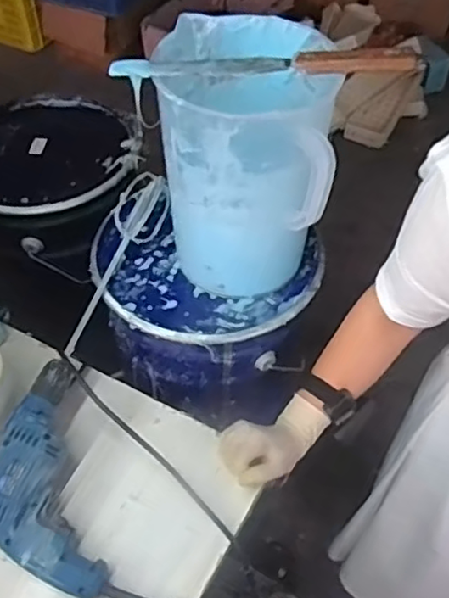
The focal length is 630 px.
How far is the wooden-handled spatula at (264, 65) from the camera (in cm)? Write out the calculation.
Endpoints: (108, 69), (421, 59)
Actual size ≈ 30.2 cm
Apparent size = √((421 − 108)² + (69 − 59)²) = 313 px
Depth = focal length × actual size / apparent size = 630 × 30.2 / 313 = 60.8 cm
